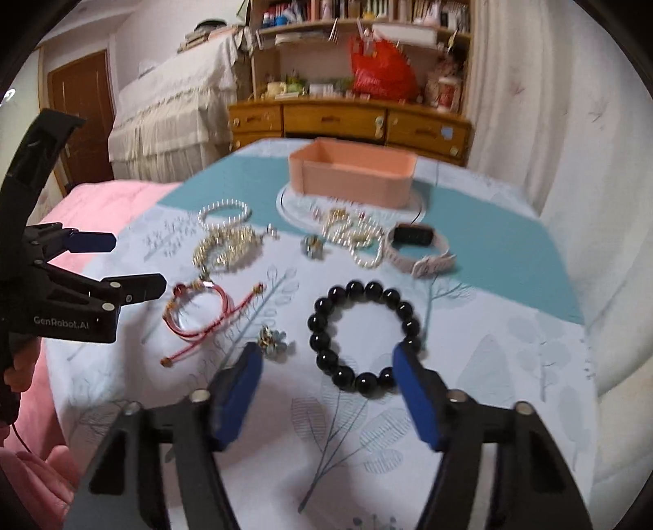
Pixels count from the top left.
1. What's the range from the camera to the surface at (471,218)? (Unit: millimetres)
303 mm
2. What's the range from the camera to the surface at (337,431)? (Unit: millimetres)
134 mm
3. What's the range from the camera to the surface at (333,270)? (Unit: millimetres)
232 mm
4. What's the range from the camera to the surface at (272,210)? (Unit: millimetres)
310 mm
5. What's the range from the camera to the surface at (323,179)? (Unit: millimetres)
310 mm
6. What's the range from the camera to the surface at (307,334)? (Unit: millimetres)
184 mm
